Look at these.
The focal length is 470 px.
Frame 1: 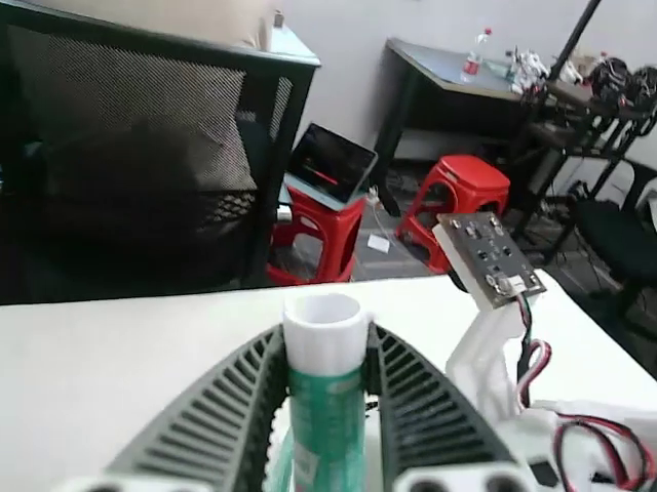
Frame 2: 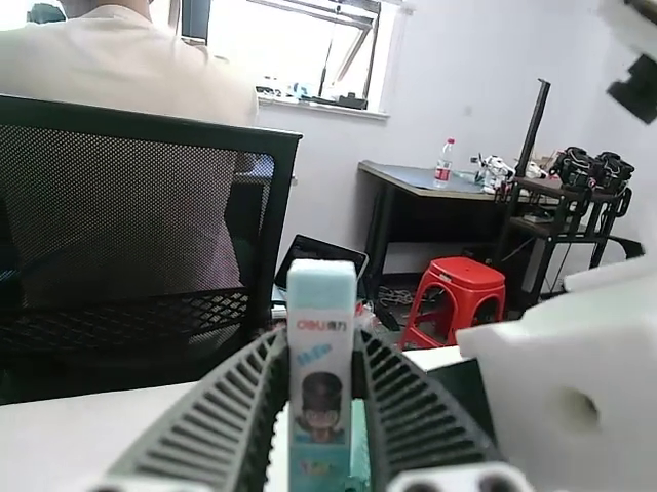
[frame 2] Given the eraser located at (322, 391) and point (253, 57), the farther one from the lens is point (253, 57).
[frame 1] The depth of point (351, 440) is five inches.
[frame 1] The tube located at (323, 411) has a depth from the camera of five inches.
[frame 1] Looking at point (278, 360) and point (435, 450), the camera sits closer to point (435, 450).
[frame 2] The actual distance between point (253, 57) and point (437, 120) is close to forty-three inches.
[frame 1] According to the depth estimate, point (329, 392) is five inches from the camera.
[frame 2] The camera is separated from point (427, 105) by one hundred two inches.
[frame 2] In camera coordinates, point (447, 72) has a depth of one hundred one inches.
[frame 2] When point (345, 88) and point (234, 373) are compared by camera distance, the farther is point (345, 88).
